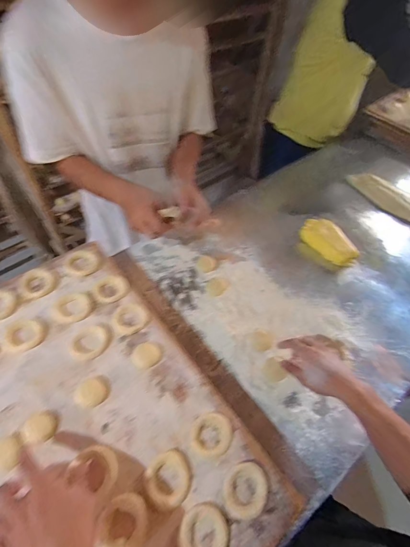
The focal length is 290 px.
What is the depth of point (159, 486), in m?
0.41
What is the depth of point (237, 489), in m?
0.41
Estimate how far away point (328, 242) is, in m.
0.74
